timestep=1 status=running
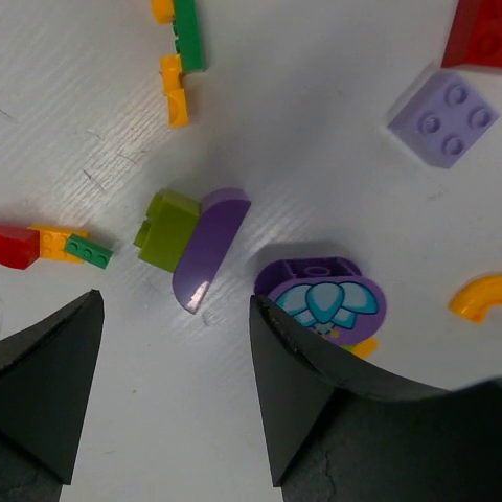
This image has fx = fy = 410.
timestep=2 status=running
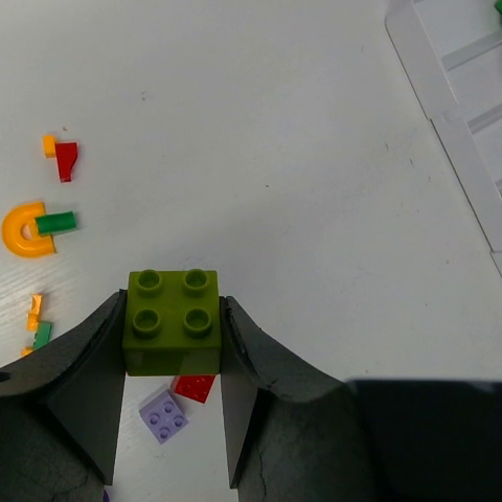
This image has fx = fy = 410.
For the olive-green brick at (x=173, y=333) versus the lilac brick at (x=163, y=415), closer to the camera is the olive-green brick.
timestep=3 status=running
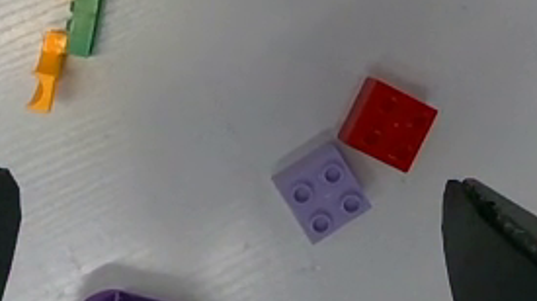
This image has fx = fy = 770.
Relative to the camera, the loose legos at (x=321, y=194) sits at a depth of 335 mm.
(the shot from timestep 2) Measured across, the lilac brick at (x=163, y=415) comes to 33 mm.
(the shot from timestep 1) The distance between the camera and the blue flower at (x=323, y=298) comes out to 203 mm.
